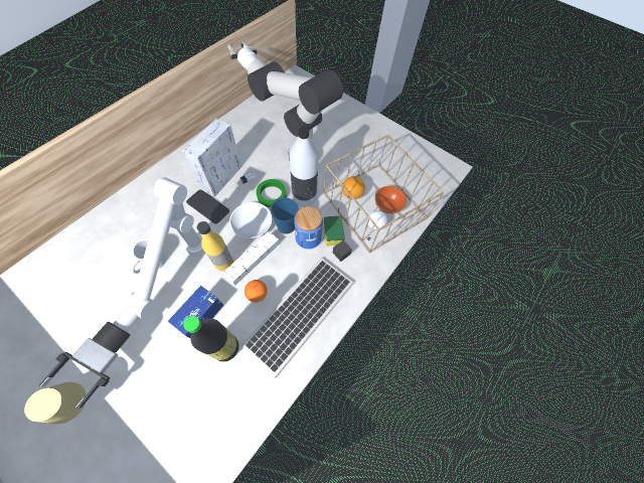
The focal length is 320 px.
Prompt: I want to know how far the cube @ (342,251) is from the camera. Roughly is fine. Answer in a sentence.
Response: That's 101 centimeters.

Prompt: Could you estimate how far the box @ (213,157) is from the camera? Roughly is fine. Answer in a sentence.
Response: It's 102 centimeters away.

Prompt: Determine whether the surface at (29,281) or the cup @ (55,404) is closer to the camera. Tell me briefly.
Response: the cup @ (55,404)

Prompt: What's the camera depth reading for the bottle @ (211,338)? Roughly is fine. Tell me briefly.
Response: Close to 70 centimeters.

